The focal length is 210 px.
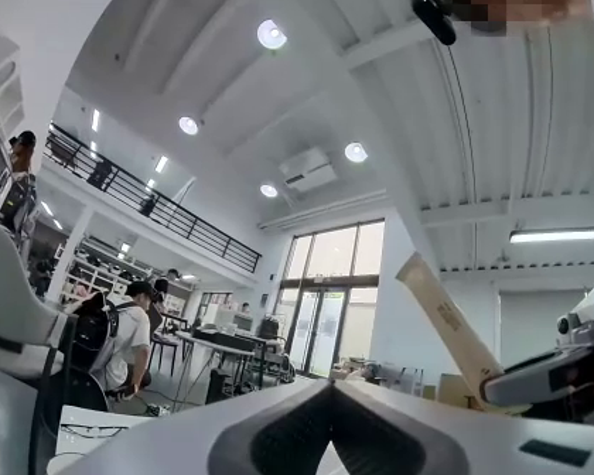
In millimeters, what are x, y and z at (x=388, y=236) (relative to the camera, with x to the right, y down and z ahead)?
(2188, -67, 4882)

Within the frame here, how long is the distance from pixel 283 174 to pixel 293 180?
3.379 feet

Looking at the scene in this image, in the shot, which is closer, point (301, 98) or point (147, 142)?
point (301, 98)

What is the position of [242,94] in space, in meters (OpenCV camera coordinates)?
(-1.320, -3.374, 4.700)

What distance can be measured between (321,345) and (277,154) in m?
5.166

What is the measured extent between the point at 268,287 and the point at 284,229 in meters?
2.144

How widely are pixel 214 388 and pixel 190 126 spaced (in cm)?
614.0

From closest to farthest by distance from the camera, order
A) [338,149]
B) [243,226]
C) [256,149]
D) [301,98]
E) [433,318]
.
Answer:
[433,318], [301,98], [338,149], [256,149], [243,226]

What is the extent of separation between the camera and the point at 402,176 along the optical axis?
189.6 centimetres

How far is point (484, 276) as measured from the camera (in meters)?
2.955

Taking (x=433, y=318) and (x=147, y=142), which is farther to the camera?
(x=147, y=142)

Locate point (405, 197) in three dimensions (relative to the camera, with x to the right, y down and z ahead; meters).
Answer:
(1.085, -0.445, 2.026)

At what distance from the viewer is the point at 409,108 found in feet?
4.936

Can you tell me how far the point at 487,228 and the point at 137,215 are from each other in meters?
7.095

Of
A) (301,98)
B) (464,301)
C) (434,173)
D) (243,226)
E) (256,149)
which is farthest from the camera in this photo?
(243,226)

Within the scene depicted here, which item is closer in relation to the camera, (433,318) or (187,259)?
(433,318)

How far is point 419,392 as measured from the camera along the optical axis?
99.50 inches

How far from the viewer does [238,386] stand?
1997mm

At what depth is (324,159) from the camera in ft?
17.577

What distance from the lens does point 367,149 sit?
5.590 feet

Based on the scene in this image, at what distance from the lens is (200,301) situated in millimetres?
6679

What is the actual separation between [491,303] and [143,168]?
29.039ft

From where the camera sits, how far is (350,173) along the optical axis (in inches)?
223.54
